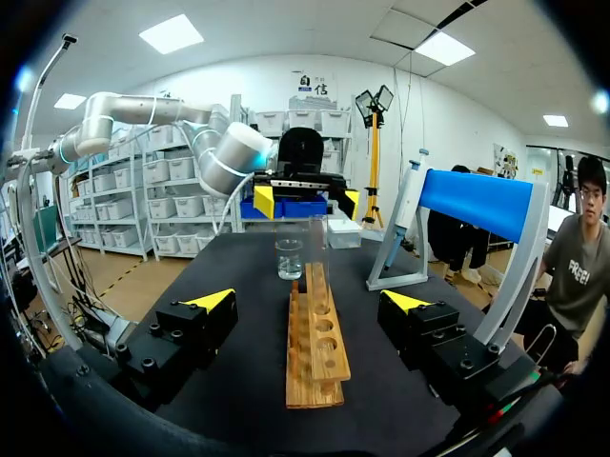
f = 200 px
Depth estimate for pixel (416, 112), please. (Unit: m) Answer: 2.28
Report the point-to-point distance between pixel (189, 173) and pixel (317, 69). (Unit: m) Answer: 2.02
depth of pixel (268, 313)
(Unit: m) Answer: 0.34
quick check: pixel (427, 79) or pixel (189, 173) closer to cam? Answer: pixel (189, 173)
